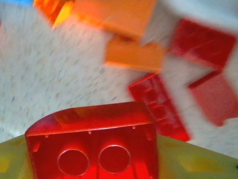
What planar move lines the claw up with the red brick at [92, 129], no forward motion?
(A) left 0.1 inches, down 0.9 inches
(B) left 0.1 inches, up 0.9 inches
Answer:
B
